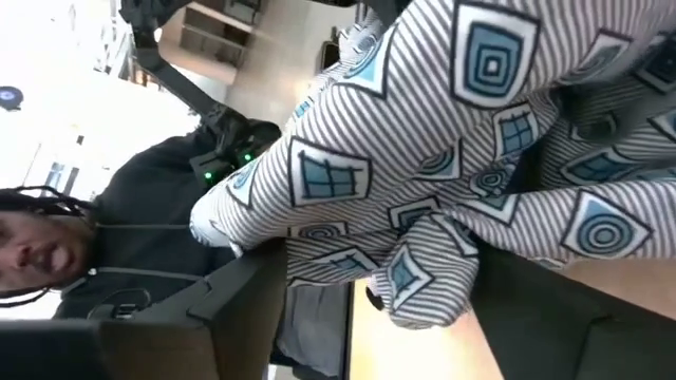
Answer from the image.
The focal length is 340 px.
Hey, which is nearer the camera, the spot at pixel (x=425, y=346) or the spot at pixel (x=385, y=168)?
The spot at pixel (x=385, y=168) is closest.
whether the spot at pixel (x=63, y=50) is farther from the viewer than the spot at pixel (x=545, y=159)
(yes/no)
yes
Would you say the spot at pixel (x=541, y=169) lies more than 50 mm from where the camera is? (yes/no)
yes
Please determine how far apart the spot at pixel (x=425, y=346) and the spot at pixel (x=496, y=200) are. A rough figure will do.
Somewhere around 156 mm.
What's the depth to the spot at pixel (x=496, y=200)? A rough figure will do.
Somewhere near 91 mm.
